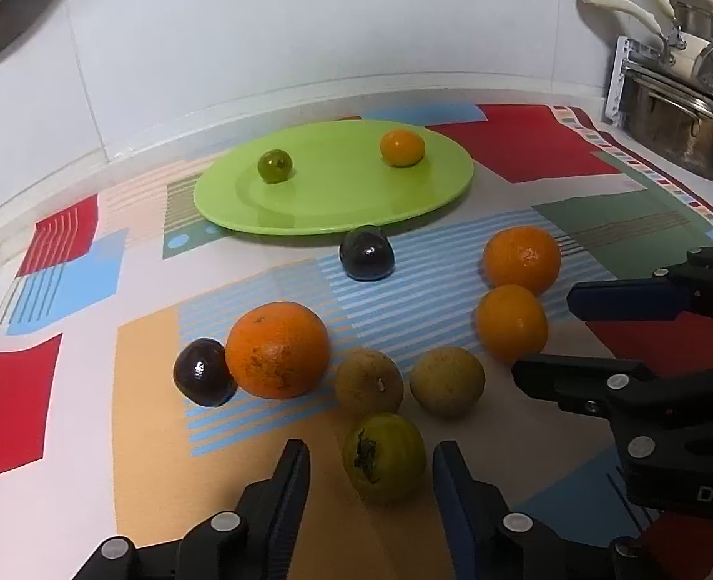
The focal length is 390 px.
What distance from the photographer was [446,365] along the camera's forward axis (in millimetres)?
137

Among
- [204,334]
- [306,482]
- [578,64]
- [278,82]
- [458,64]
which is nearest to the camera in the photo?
[306,482]

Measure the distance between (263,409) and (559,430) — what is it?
0.410 ft

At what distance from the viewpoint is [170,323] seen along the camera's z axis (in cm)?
19.8

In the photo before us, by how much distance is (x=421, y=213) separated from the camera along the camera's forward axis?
0.750 ft

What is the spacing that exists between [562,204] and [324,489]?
27.3 centimetres

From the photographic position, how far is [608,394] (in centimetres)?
9.1

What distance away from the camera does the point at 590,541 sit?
97mm

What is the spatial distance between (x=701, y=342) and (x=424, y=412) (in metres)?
0.18

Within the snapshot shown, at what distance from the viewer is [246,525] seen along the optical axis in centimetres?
6.9

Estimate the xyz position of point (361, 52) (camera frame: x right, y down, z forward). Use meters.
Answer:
(0.003, -0.271, 0.374)

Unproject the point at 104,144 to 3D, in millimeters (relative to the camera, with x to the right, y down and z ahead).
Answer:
(-265, -166, 325)

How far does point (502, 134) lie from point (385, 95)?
0.455 feet

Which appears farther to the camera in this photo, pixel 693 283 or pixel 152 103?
pixel 152 103

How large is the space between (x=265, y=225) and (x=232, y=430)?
12.7cm

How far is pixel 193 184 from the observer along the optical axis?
33.4cm

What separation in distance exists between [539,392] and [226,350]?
0.398 ft

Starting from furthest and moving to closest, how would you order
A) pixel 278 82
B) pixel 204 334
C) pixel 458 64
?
pixel 458 64
pixel 278 82
pixel 204 334

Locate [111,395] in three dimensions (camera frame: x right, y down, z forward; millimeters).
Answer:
(-126, 49, 162)

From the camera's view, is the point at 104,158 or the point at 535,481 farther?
the point at 104,158

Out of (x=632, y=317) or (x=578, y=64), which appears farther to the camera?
(x=578, y=64)

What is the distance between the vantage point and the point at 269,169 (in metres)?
0.29

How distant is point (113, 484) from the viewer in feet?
0.41
